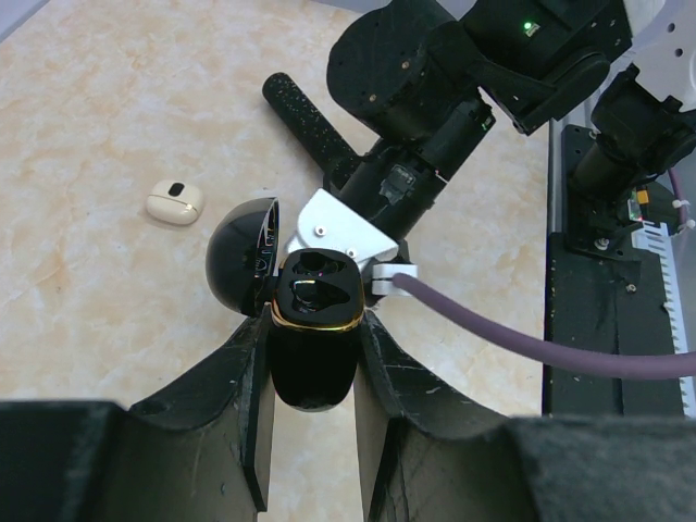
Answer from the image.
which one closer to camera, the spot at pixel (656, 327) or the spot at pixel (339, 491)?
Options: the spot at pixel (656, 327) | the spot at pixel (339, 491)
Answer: the spot at pixel (339, 491)
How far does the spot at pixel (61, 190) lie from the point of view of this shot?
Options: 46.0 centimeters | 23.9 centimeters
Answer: 46.0 centimeters
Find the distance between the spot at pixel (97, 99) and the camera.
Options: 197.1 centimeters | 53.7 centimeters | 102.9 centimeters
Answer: 53.7 centimeters
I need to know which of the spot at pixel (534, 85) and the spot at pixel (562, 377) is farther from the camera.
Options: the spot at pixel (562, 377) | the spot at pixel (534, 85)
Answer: the spot at pixel (562, 377)
